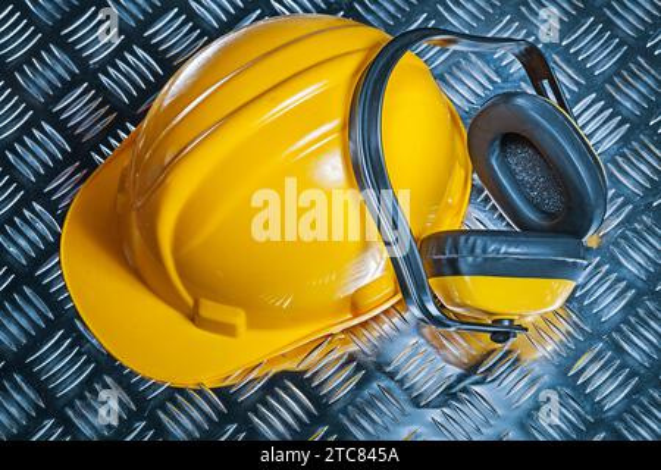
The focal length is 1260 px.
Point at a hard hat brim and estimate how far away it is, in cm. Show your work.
Pixel: (146, 312)
Opposite edges: (63, 235), (293, 367)
Apparent span = √((293 − 63)² + (367 − 235)²) = 265 px
Real span ≈ 17.9 cm
Distance = focal length × real span ÷ apparent span = 1260 × 17.9 ÷ 265 = 85.1 cm
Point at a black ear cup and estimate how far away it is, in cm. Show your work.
Pixel: (503, 254)
Opposite edges: (420, 251), (585, 257)
Apparent span = √((585 − 420)² + (257 − 251)²) = 165 px
Real span ≈ 10.1 cm
Distance = focal length × real span ÷ apparent span = 1260 × 10.1 ÷ 165 = 77.1 cm
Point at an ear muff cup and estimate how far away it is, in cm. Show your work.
Pixel: (503, 270)
Opposite edges: (425, 269), (582, 272)
Apparent span = √((582 − 425)² + (272 − 269)²) = 157 px
Real span ≈ 9.7 cm
Distance = focal length × real span ÷ apparent span = 1260 × 9.7 ÷ 157 = 77.8 cm
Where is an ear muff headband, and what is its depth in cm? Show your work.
Pixel: (376, 160)
Opposite edges: (406, 301), (444, 31)
Apparent span = √((444 − 406)² + (301 − 31)²) = 273 px
Real span ≈ 16.5 cm
Distance = focal length × real span ÷ apparent span = 1260 × 16.5 ÷ 273 = 76.2 cm
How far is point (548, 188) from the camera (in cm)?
83.4
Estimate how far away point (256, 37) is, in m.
0.80
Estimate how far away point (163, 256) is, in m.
0.80
